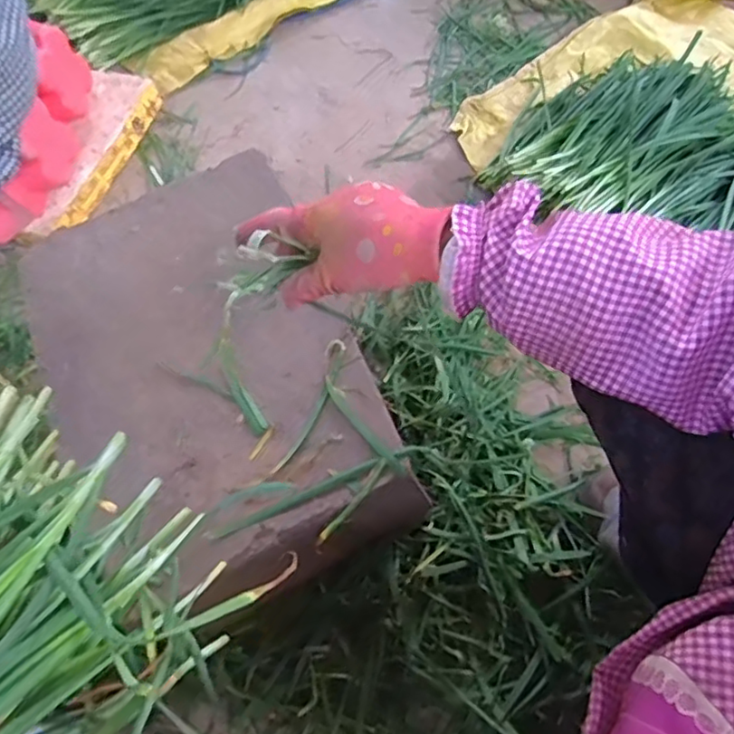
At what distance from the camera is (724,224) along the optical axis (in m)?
0.698

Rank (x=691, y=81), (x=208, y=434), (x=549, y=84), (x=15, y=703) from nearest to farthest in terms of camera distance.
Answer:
1. (x=15, y=703)
2. (x=208, y=434)
3. (x=691, y=81)
4. (x=549, y=84)

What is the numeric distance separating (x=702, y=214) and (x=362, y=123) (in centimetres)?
56.0

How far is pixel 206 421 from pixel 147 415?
0.060m

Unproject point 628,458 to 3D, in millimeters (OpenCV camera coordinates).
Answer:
(193, 67, 430)

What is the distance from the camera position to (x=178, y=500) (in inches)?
22.99

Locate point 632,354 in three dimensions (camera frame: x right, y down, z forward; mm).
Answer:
(162, -8, 354)

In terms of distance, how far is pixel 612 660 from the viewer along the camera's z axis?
390 millimetres

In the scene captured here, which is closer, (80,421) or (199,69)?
(80,421)

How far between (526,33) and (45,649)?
3.624 feet

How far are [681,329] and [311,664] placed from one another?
0.519m

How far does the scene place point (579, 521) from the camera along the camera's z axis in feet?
2.197

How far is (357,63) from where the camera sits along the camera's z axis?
105.7 centimetres

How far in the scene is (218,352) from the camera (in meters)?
0.625

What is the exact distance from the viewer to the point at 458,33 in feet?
3.458

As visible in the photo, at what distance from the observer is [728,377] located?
322 millimetres

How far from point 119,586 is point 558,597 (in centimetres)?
47.0

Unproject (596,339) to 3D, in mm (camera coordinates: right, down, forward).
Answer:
(143, -17, 362)

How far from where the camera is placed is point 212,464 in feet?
1.939

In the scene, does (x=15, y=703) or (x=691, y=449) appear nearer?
(x=15, y=703)

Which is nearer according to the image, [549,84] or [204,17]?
[549,84]

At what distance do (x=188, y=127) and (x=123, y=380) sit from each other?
0.593m

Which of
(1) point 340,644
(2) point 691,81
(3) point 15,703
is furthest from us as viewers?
(2) point 691,81
